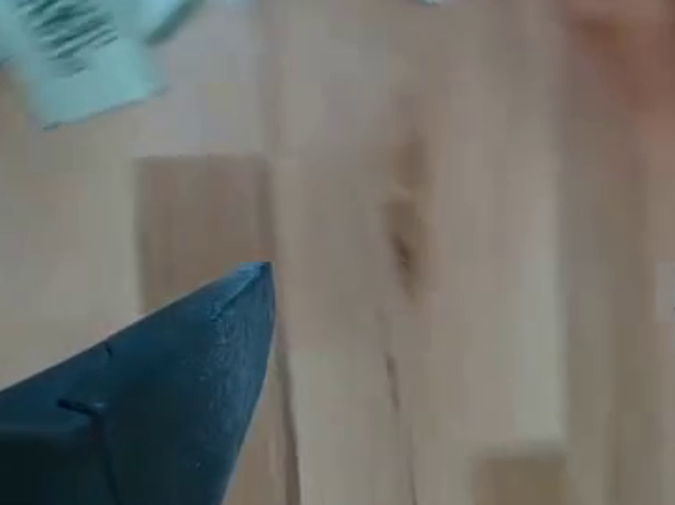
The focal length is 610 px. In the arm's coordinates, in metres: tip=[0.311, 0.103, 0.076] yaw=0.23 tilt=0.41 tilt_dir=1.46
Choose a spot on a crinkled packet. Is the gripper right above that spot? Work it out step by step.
Crinkled packet: pixel (86, 70)
Where the gripper would land: (420, 248)
Offset right in the picture ≈ -0.099 m
Offset up in the picture ≈ 0.053 m
Picture right, in the arm's axes = (cos(yaw), sin(yaw)) = (cos(0.23), sin(0.23)) = (0.974, 0.228)
Picture up, in the arm's axes = (-sin(yaw), cos(yaw)) = (-0.228, 0.974)
Move = offset right × picture right + offset up × picture up = -0.099 × (0.974, 0.228) + 0.053 × (-0.228, 0.974) = (-0.109, 0.029) m
New position = tip + move = (0.311, 0.103) + (-0.109, 0.029) = (0.202, 0.132) m
Length of the move = √((-0.109)² + 0.029²) = 0.113 m
Lined up (within 0.02 m)? 0.113 ≥ 0.02, so no
